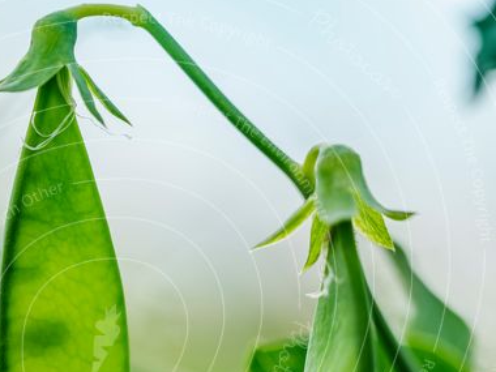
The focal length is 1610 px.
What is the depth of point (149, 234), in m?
0.229
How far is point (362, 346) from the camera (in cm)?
15.4
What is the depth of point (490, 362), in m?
0.213
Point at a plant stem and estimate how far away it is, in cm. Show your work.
Position in the image: (202, 85)
Edges: (88, 4), (312, 184)
Span in pixels = sqrt((312 - 88)**2 + (184 - 4)**2) = 287 px
Actual span ~ 3.1 cm
Distance from the camera = focal length * actual span / span in pixels = 1610 * 3.1 / 287 = 17.4 cm
